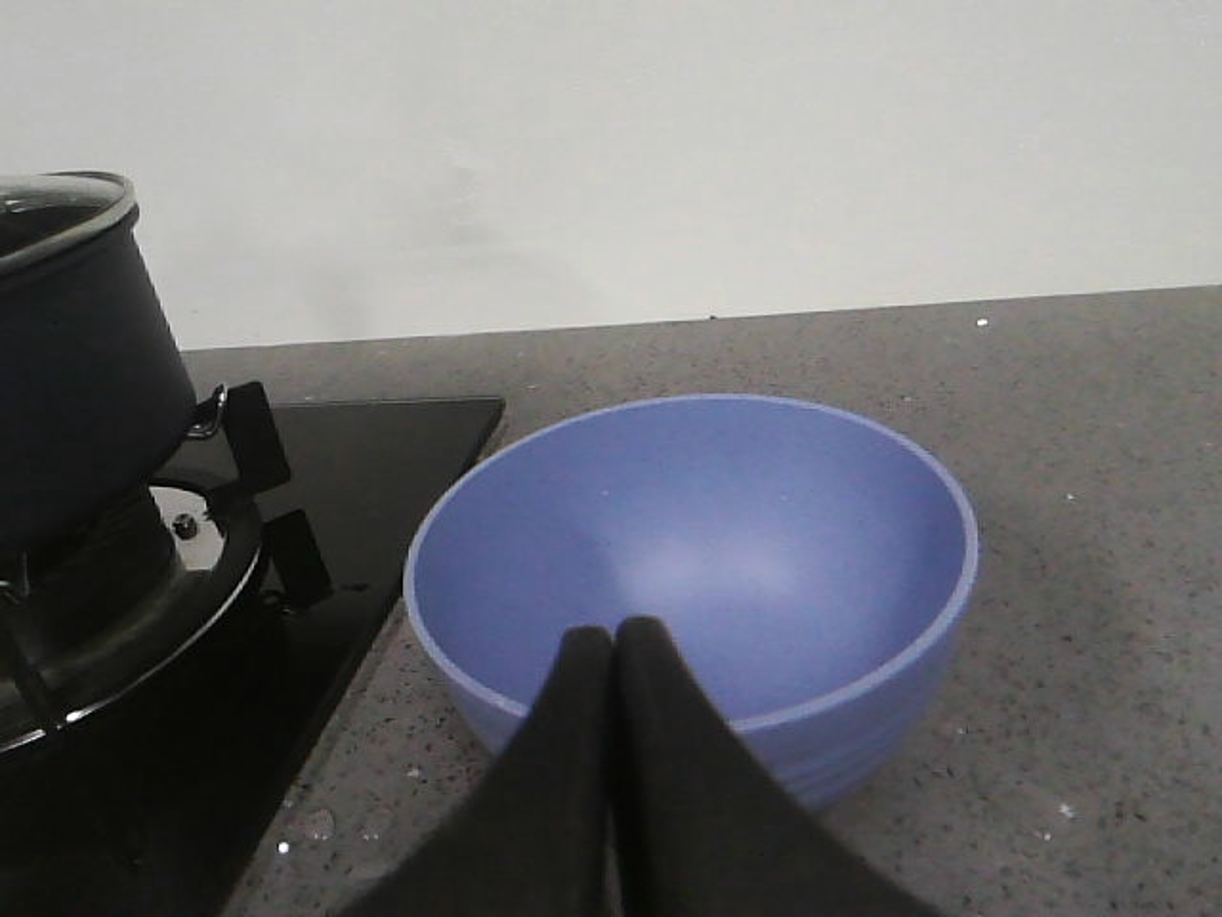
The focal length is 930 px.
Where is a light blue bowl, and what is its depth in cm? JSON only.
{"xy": [795, 539], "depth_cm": 30.8}
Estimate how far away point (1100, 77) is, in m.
0.481
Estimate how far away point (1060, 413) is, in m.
0.418
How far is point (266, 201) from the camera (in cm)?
57.8
